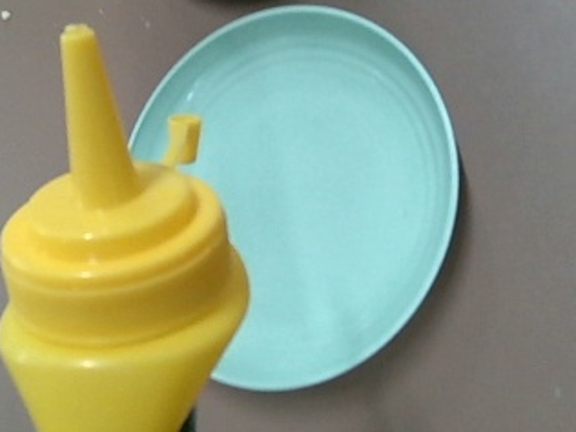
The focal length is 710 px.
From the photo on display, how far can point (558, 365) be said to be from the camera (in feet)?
1.035

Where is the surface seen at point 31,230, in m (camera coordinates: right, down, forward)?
(-0.041, 0.002, 0.109)

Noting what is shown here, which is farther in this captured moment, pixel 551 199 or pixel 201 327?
pixel 551 199

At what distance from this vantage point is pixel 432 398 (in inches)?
13.27

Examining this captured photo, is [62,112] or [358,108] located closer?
[358,108]

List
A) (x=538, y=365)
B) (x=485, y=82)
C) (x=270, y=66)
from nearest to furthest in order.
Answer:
(x=538, y=365), (x=485, y=82), (x=270, y=66)

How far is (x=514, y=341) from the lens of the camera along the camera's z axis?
12.79 inches

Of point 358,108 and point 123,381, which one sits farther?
point 358,108

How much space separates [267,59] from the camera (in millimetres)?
395

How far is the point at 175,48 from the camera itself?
0.445m

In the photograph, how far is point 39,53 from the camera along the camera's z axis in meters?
0.507

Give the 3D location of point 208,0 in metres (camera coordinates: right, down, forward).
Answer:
(-0.050, -0.137, 0.438)

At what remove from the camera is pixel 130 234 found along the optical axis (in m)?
0.108

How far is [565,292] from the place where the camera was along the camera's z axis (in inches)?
12.52

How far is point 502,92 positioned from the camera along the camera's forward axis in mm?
343

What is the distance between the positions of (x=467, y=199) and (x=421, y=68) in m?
0.065

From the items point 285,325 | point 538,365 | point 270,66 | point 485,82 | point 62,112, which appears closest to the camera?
point 538,365

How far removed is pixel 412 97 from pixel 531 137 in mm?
56

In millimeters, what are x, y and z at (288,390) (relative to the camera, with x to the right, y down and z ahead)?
(-1, 88, 370)

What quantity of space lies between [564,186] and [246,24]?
7.17 inches

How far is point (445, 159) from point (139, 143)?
0.596 feet

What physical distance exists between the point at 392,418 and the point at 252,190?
0.448 feet
